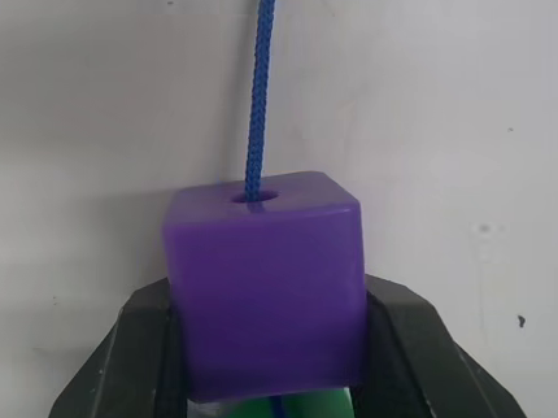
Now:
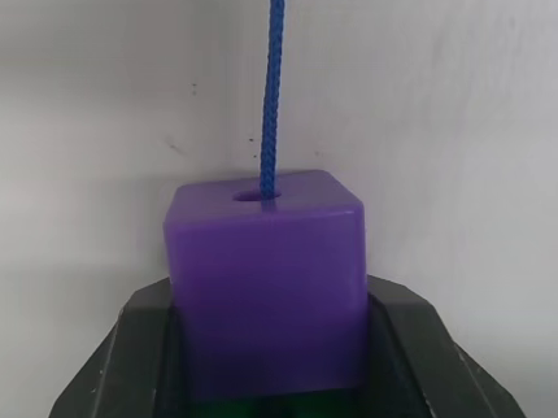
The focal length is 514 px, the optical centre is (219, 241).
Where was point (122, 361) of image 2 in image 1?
on the gripper
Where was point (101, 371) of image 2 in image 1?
on the gripper
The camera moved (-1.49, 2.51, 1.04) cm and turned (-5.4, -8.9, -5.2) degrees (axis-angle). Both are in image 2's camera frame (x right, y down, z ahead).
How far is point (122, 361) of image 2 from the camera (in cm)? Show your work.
Same point in image 1: it moves with the camera, so can't triangulate
Estimated depth ≈ 6.6 cm
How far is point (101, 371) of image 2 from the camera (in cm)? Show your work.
Same point in image 1: it moves with the camera, so can't triangulate
Estimated depth ≈ 6.8 cm
